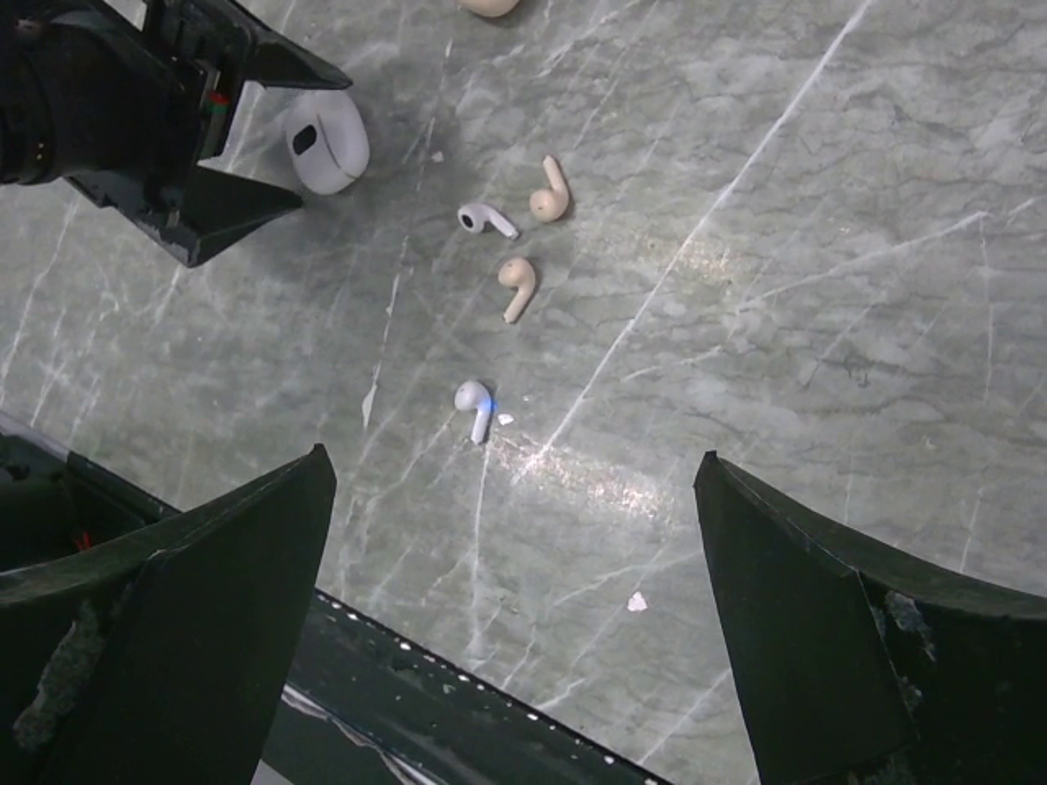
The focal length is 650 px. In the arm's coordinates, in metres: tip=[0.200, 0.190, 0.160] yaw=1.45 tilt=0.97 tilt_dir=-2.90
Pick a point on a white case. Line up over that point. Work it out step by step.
White case: at (328, 144)
Going straight down, the gripper lands at: (686, 432)
Error right in the image ≈ -0.193 m
Error up in the image ≈ 0.156 m
Image right, in the arm's axes = (cos(yaw), sin(yaw)) = (cos(1.45), sin(1.45)) = (0.121, 0.993)
Image up, in the arm's axes = (-sin(yaw), cos(yaw)) = (-0.993, 0.121)
Move = error right × image right + error up × image up = -0.193 × (0.121, 0.993) + 0.156 × (-0.993, 0.121) = (-0.178, -0.173) m
New position = tip + move = (0.200, 0.190) + (-0.178, -0.173) = (0.022, 0.017) m
Length of the move = √((-0.178)² + (-0.173)²) = 0.248 m
Lined up before moving (within 0.02 m)? 0.248 ≥ 0.02, so no
